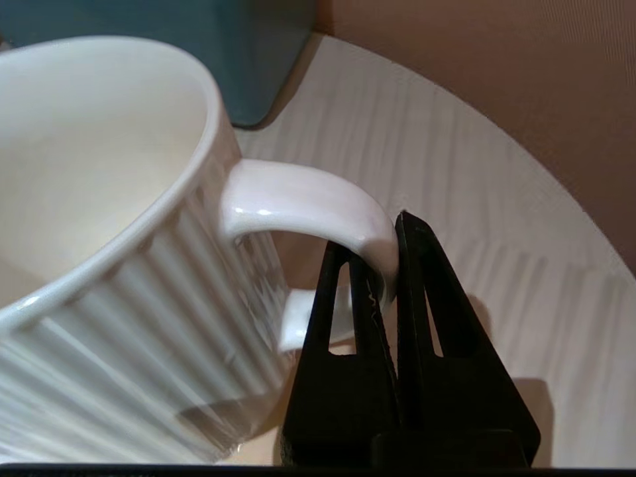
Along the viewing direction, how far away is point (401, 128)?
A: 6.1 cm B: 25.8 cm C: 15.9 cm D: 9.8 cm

B

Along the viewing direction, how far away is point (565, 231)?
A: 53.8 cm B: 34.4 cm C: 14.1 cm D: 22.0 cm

D

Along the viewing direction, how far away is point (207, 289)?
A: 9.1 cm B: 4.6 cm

A

